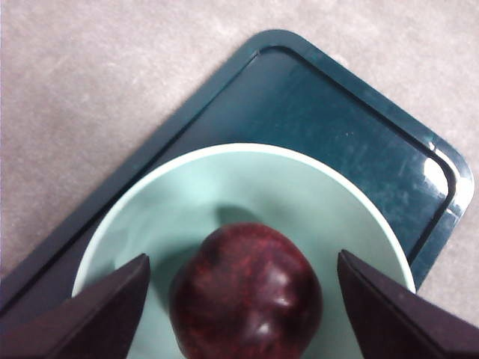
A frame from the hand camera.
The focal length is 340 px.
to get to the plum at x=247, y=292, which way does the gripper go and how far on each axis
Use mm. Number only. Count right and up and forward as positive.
[0, -8, -6]

